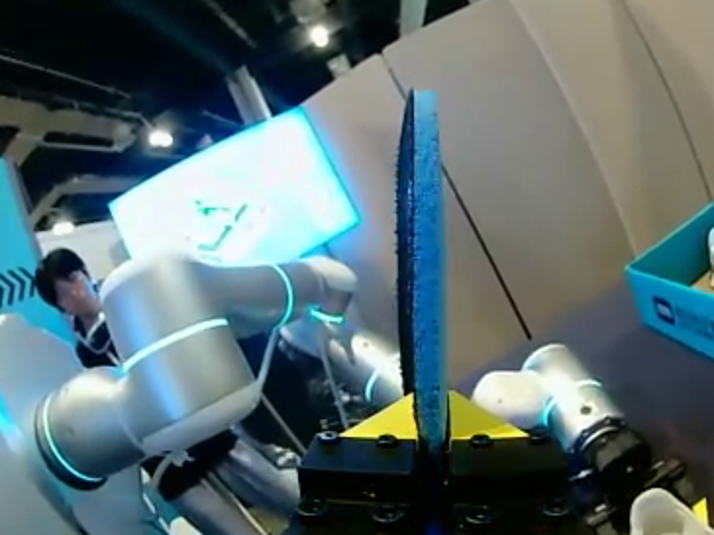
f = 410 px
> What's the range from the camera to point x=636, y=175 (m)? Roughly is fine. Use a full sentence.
Measured from the camera, point x=636, y=175 is 1.66 m away.
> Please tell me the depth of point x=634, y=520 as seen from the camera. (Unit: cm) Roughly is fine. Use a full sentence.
The z-distance from the camera to point x=634, y=520 is 29 cm.
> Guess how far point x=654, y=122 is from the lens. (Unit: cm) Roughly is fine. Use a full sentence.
From the viewpoint of this photo, point x=654, y=122 is 166 cm away.
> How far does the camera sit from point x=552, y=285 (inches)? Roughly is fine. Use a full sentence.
Seen from the camera, point x=552, y=285 lies at a depth of 74 in.
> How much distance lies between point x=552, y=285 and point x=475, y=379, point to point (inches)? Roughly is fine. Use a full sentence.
A straight line from point x=552, y=285 to point x=475, y=379 would be 46 in long.
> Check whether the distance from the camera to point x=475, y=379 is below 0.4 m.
no
